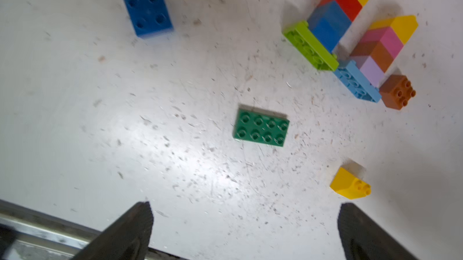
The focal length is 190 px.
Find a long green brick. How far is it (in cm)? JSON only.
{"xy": [261, 127], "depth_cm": 22.2}
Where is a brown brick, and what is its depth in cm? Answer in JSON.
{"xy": [396, 92], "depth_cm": 24.5}
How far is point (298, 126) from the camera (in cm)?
24.5
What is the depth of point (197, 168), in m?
0.22
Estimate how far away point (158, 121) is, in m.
0.20
